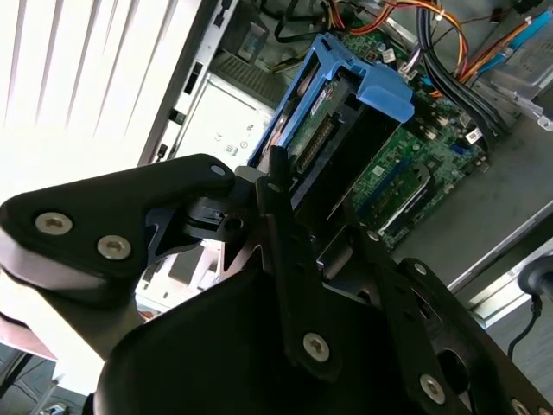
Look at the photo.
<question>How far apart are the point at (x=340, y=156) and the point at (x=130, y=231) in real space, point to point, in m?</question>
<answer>About 0.082 m</answer>
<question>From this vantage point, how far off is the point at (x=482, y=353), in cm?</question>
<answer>About 9.2 cm</answer>
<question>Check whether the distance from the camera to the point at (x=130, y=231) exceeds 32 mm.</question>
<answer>Yep</answer>
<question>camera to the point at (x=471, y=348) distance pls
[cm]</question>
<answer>About 9.4 cm</answer>
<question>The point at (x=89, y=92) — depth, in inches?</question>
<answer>About 17.8 in</answer>
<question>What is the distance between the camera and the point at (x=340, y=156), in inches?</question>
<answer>About 5.1 in</answer>
